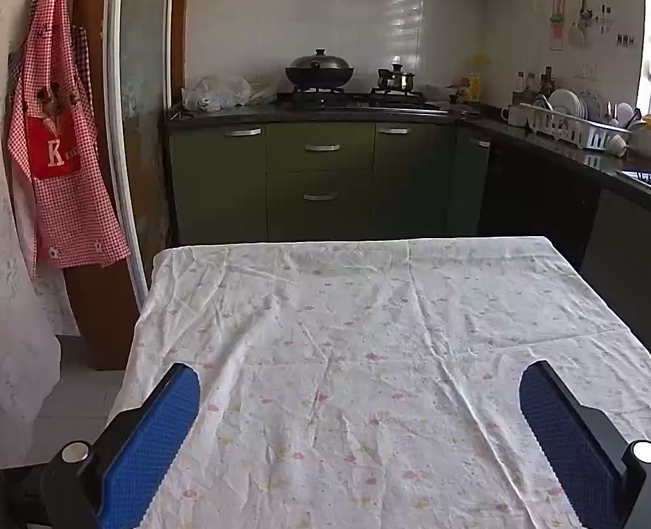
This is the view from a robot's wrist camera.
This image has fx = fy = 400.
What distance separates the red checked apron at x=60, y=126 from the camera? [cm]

81.7

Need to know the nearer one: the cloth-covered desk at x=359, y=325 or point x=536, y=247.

cloth-covered desk at x=359, y=325

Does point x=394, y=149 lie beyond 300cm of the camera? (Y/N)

N

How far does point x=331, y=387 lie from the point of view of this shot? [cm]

36.0

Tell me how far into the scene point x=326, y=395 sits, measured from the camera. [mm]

352

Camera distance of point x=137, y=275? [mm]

1065

